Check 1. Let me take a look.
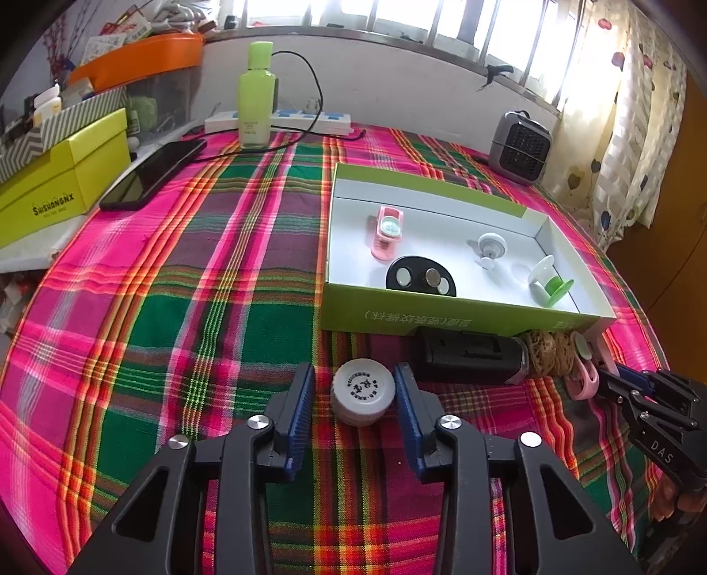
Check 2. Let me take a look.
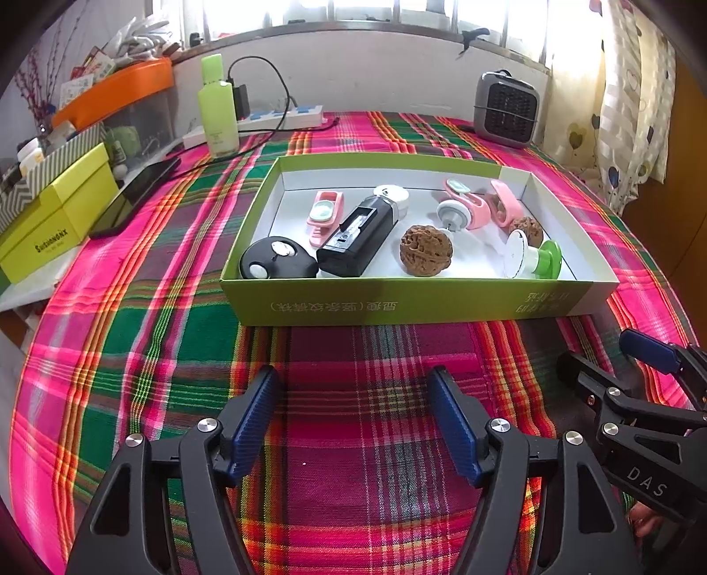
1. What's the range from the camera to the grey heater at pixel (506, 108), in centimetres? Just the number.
31.7
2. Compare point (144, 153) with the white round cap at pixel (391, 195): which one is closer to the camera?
white round cap at pixel (391, 195)
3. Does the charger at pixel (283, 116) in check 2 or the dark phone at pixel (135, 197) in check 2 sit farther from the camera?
charger
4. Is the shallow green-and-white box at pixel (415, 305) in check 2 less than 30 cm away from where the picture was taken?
yep
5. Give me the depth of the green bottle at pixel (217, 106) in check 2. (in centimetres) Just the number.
25.6
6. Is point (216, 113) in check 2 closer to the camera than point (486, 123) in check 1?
yep
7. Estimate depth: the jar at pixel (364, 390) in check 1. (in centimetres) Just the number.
11.0
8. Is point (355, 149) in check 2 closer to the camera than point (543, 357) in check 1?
nope
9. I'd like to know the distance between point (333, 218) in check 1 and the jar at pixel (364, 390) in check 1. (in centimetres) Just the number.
14.6
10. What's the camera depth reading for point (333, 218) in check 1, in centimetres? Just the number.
21.2
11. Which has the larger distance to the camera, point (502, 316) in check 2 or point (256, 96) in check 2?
point (256, 96) in check 2
